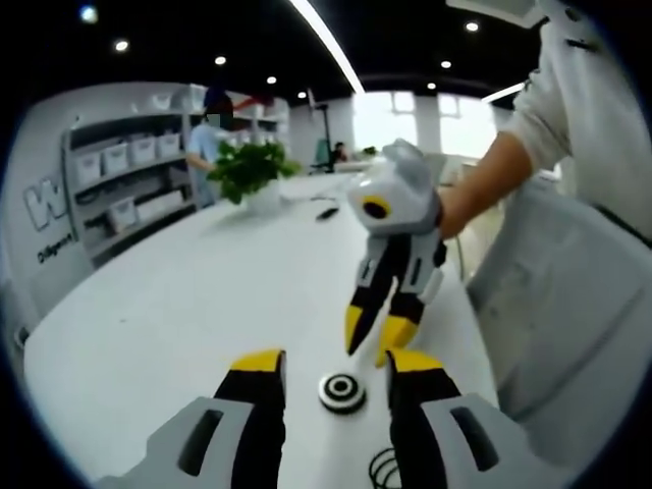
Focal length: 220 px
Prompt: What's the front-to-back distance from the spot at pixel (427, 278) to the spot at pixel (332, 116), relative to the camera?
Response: roughly 463 cm

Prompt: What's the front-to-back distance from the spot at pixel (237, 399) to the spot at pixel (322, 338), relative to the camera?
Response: roughly 19 cm

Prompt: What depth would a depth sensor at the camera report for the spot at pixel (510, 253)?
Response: roughly 23 cm

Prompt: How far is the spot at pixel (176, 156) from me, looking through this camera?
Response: roughly 168 cm

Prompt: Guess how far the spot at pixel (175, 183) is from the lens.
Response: roughly 226 cm

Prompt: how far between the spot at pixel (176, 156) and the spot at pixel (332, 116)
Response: roughly 430 cm

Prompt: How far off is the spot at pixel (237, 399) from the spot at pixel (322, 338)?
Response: roughly 19 cm

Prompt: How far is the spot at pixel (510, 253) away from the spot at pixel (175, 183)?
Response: roughly 324 cm

